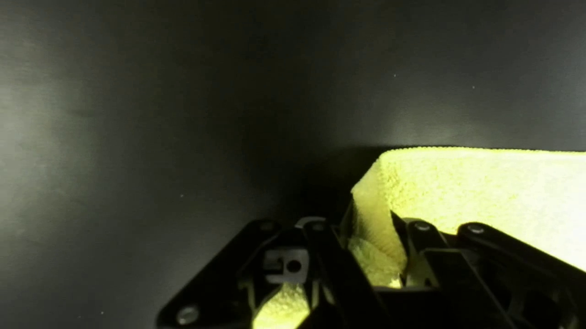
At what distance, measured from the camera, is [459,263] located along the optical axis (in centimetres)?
9.9

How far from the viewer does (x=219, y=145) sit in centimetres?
16.3

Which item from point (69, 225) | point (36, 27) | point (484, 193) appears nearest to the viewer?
point (36, 27)

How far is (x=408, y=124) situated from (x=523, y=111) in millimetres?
67

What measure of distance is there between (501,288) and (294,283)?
0.070m

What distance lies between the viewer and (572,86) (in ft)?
0.606

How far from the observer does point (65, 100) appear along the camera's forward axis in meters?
0.147

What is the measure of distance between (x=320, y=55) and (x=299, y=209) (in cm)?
7.9

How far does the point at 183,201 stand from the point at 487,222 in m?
0.163

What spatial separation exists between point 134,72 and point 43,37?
0.037 metres

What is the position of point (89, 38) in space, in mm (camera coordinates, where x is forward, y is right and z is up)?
(143, -87, 55)

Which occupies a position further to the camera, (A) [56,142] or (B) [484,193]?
(B) [484,193]

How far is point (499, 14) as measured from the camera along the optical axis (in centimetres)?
16.9

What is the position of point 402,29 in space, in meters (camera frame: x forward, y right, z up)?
(0.163, 0.052, 0.067)

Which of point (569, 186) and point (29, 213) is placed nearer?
point (29, 213)

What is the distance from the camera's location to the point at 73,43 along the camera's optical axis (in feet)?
0.467

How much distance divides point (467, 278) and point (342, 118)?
9.8 cm

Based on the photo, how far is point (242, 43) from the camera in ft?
0.503

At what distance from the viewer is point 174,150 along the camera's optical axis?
0.160 metres

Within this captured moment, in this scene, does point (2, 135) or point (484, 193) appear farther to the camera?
point (484, 193)

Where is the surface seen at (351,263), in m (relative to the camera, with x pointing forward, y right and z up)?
(0.099, 0.017, -0.029)

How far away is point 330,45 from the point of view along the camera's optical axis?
16.0 centimetres

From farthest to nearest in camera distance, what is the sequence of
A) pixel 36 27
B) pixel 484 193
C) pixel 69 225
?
pixel 484 193 > pixel 69 225 > pixel 36 27
